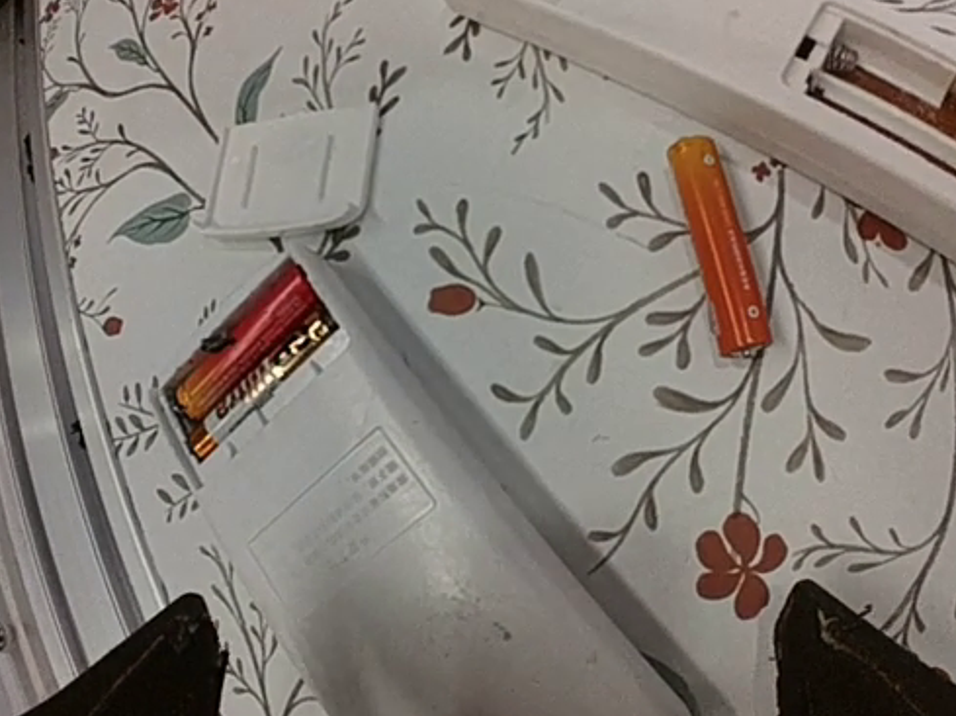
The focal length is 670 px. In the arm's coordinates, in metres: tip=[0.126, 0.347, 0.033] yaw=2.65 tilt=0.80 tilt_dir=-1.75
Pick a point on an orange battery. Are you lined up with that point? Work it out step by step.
Orange battery: at (739, 310)
Going straight down, the gripper lands at: (513, 623)
Offset right in the picture: about 0.041 m
Offset up in the picture: about 0.053 m
Picture right, in the arm's axes = (cos(yaw), sin(yaw)) = (cos(2.65), sin(2.65)) = (-0.882, 0.472)
Picture up, in the arm's axes = (-sin(yaw), cos(yaw)) = (-0.472, -0.882)
Move = offset right * picture right + offset up * picture up = 0.041 * (-0.882, 0.472) + 0.053 * (-0.472, -0.882) = (-0.061, -0.027) m
New position = tip + move = (0.126, 0.347) + (-0.061, -0.027) = (0.065, 0.320) m
Distance to move = sqrt((-0.061)^2 + (-0.027)^2) = 0.067 m
Lined up (within 0.02 m)? 0.067 >= 0.02, so no
